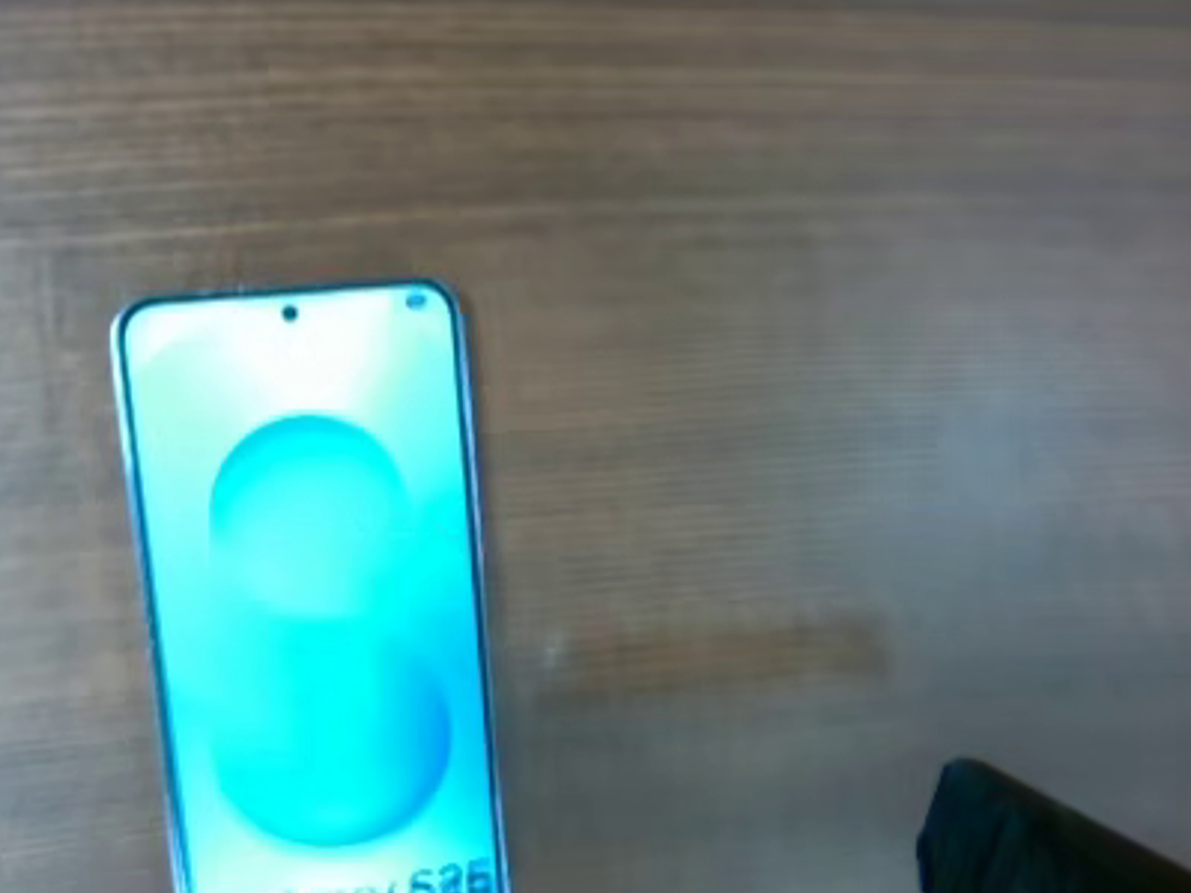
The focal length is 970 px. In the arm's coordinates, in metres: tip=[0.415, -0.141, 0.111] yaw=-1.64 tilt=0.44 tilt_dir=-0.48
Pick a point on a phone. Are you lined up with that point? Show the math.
Phone: pixel (291, 389)
Spot straight below the gripper: (357, 601)
Error right in the image: about -0.014 m
Error up in the image: about 0.045 m
Image right, in the arm's axes = (cos(yaw), sin(yaw)) = (cos(-1.64), sin(-1.64)) = (-0.069, -0.998)
Image up, in the arm's axes = (-sin(yaw), cos(yaw)) = (0.998, -0.069)
Move = error right * image right + error up * image up = -0.014 * (-0.069, -0.998) + 0.045 * (0.998, -0.069) = (0.046, 0.011) m
New position = tip + move = (0.415, -0.141) + (0.046, 0.011) = (0.461, -0.130) m
Distance to move = sqrt(0.046^2 + 0.011^2) = 0.047 m
Lined up (within 0.02 m)? 0.047 >= 0.02, so no
